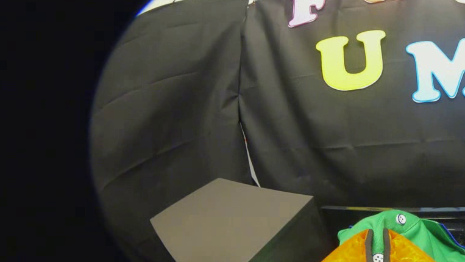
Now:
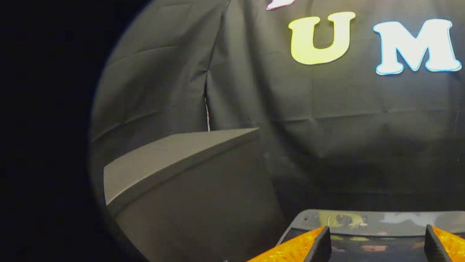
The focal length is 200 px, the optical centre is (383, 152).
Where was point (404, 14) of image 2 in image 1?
[437, 32]
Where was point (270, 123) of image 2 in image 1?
[310, 149]
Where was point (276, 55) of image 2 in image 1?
[308, 80]
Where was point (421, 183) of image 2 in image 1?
[456, 206]
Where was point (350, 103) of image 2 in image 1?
[388, 131]
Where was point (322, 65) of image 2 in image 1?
[357, 91]
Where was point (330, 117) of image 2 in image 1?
[369, 145]
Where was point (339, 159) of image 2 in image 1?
[380, 184]
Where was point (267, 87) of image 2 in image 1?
[302, 114]
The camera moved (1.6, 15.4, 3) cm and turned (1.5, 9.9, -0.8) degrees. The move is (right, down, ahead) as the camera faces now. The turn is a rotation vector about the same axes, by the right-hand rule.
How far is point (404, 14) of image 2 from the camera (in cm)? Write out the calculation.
Same point in image 1: (437, 32)
Lens distortion: too large to triangulate
Depth ≈ 69.2 cm
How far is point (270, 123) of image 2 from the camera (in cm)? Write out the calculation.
Same point in image 1: (310, 149)
Lens distortion: too large to triangulate
Depth ≈ 81.4 cm
